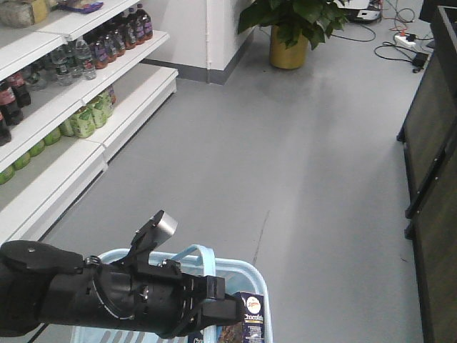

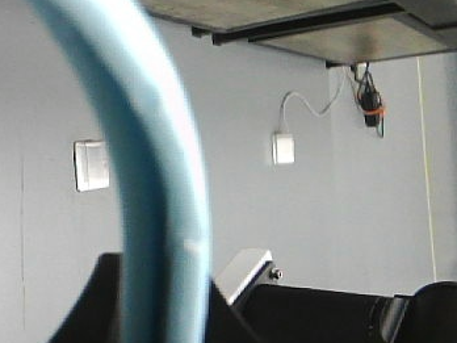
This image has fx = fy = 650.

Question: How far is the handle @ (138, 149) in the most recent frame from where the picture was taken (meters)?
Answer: 0.074

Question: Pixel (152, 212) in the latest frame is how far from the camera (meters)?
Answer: 0.077

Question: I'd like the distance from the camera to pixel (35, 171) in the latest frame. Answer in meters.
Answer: 1.347

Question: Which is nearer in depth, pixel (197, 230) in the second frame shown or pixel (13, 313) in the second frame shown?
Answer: pixel (197, 230) in the second frame shown

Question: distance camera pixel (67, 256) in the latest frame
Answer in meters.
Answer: 1.429

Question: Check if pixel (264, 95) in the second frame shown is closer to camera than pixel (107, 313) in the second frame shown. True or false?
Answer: false

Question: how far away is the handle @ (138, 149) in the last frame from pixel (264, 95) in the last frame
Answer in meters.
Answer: 2.325

